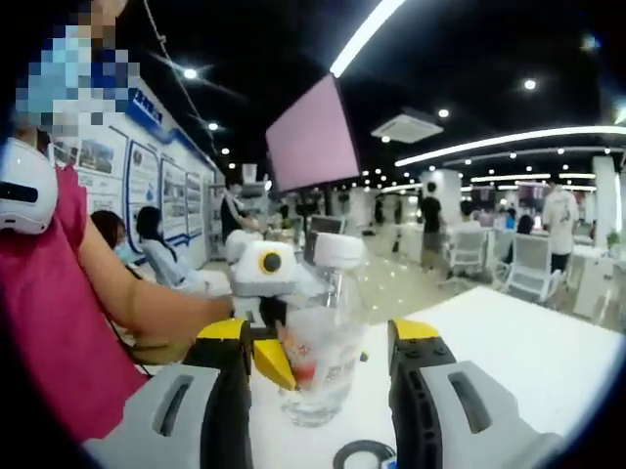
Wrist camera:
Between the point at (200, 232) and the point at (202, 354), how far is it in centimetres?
444.8

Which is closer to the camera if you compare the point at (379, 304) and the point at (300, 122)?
point at (300, 122)

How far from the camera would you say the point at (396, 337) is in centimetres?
8.0

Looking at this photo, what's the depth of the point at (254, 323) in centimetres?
17.2

